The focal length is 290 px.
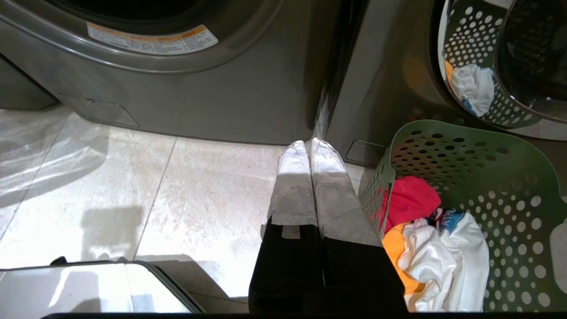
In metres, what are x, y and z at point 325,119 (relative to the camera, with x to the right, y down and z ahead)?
(0.104, -0.099, 0.722)

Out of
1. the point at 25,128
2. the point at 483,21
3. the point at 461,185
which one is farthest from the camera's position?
the point at 25,128

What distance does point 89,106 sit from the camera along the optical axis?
0.713 metres

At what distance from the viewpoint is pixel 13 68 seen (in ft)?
2.258

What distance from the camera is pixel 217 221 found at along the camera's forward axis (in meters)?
0.720

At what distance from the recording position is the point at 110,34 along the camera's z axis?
0.508 metres

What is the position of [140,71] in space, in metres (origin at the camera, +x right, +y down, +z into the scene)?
(-0.272, -0.167, 0.544)

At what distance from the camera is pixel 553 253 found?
418 millimetres

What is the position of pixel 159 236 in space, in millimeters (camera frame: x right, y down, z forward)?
(-306, 191, 704)

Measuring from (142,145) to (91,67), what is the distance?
0.280 m

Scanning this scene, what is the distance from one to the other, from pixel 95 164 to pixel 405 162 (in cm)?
79.0

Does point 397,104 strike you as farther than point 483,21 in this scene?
Yes

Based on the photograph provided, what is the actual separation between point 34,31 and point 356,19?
0.549m

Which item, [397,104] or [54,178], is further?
[54,178]

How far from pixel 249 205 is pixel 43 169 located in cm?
56.6

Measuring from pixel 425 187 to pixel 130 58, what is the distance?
26.17 inches

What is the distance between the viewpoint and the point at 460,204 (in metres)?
0.654

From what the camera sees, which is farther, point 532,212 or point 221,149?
point 221,149

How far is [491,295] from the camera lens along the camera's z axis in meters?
0.507

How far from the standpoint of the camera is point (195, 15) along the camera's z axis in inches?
17.96

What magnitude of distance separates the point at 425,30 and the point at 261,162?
0.515 m

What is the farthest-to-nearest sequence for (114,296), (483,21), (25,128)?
(25,128), (114,296), (483,21)

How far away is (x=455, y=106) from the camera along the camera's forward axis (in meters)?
0.475
